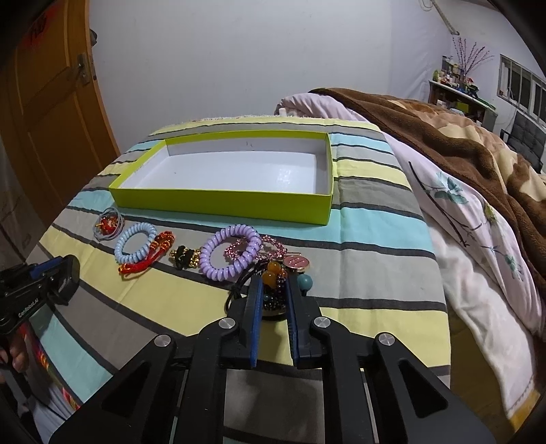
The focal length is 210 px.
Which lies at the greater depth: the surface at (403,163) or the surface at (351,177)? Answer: The surface at (403,163).
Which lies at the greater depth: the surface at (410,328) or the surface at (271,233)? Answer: The surface at (271,233).
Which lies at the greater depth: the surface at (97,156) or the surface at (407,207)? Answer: The surface at (97,156).
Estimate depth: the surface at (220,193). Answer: 0.183 meters.
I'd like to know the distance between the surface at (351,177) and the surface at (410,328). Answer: 0.181 meters.
